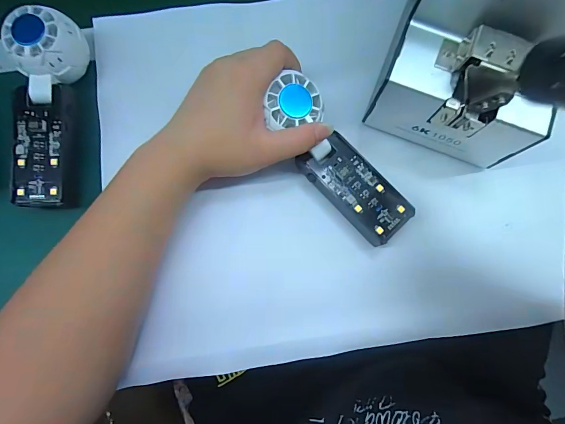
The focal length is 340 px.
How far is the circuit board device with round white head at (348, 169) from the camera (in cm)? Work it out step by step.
Endpoints: (270, 83), (392, 235)
Actual size ≈ 17.1 cm
Size in pixels = √((392 − 270)² + (235 − 83)²) = 195 px
Distance = focal length × actual size / size in pixels = 340 × 17.1 / 195 = 29.8 cm
